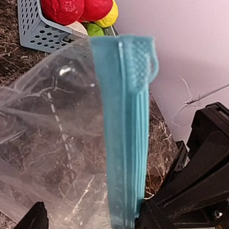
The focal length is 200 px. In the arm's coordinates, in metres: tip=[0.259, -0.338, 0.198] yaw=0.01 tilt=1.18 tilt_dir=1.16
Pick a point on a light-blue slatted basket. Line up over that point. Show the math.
Light-blue slatted basket: pixel (31, 22)
Spot straight below the gripper: (94, 210)
Error right in the picture ≈ -0.015 m
Error up in the picture ≈ 0.282 m
Picture right, in the arm's axes = (cos(yaw), sin(yaw)) = (cos(0.01), sin(0.01)) = (1.000, 0.010)
Picture up, in the arm's axes = (-sin(yaw), cos(yaw)) = (-0.010, 1.000)
Move = error right × picture right + error up × picture up = -0.015 × (1.000, 0.010) + 0.282 × (-0.010, 1.000) = (-0.018, 0.282) m
Goal = tip + move = (0.259, -0.338) + (-0.018, 0.282) = (0.241, -0.056) m
Length of the move = √((-0.018)² + 0.282²) = 0.283 m
Lined up already (within 0.02 m)? 0.283 ≥ 0.02, so no
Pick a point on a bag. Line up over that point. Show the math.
Bag: pixel (23, 137)
Spot straight below the gripper: (94, 210)
Error right in the picture ≈ 0.037 m, ignoring height (the point only appears left of the landing spot because of the viewpoint)
Error up in the picture ≈ 0.109 m
Picture right, in the arm's axes = (cos(yaw), sin(yaw)) = (cos(0.01), sin(0.01)) = (1.000, 0.010)
Picture up, in the arm's axes = (-sin(yaw), cos(yaw)) = (-0.010, 1.000)
Move = error right × picture right + error up × picture up = 0.037 × (1.000, 0.010) + 0.109 × (-0.010, 1.000) = (0.036, 0.109) m
Goal = tip + move = (0.259, -0.338) + (0.036, 0.109) = (0.295, -0.229) m
Length of the move = √(0.036² + 0.109²) = 0.115 m
Lined up already (within 0.02 m)? 0.115 ≥ 0.02, so no
